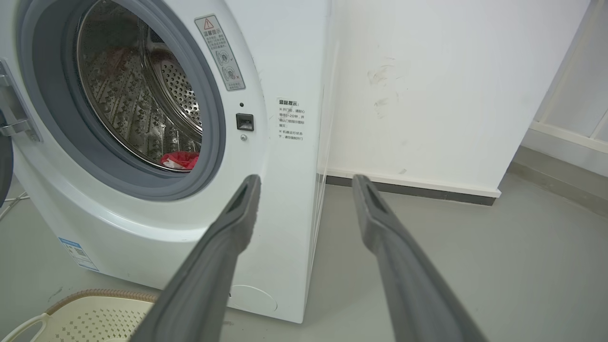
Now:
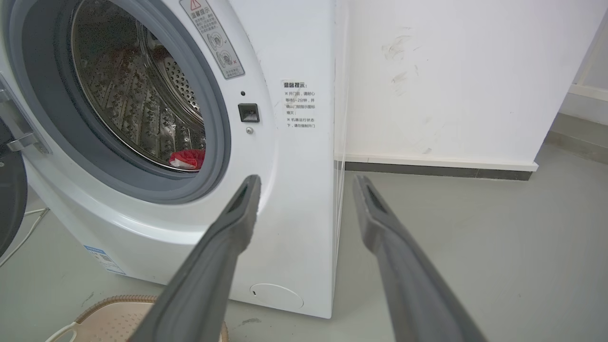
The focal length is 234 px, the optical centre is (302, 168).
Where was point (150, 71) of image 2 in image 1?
[146, 71]
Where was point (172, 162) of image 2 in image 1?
[163, 161]
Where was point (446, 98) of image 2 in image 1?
[422, 124]
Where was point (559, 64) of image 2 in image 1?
[521, 104]
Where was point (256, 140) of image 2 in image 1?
[249, 147]
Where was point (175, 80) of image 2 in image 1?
[170, 82]
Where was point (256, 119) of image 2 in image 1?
[251, 128]
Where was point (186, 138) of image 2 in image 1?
[174, 140]
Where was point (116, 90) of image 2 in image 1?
[111, 86]
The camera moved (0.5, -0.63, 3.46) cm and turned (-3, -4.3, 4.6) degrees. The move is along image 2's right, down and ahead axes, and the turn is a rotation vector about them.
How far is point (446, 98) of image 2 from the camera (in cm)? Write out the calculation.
In image 1: (422, 124)
Lens distortion: small
Corrected for the turn = (422, 124) rotated by (3, 4.3, -4.6) degrees = (442, 98)
Disparity in x = 442 - 446 = -4 px, too small to triangulate
Depth by eye ≈ 75.3 cm
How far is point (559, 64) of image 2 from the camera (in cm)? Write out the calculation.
In image 1: (521, 104)
Lens distortion: too large to triangulate
Depth by eye ≈ 62.9 cm
